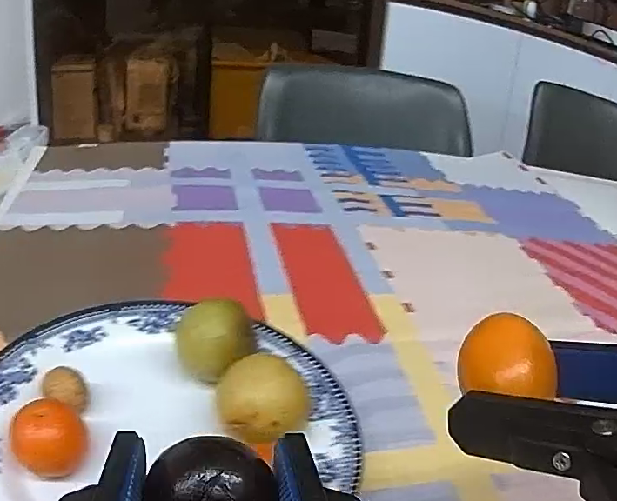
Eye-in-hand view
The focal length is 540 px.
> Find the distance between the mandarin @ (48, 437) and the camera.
21.4 cm.
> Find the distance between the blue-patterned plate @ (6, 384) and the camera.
26.3 cm.
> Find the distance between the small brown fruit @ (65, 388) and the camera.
25.7 cm.
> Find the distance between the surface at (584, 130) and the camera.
103.4 cm.
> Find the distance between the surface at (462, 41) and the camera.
125.4 cm.
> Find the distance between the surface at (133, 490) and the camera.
9.3 cm.
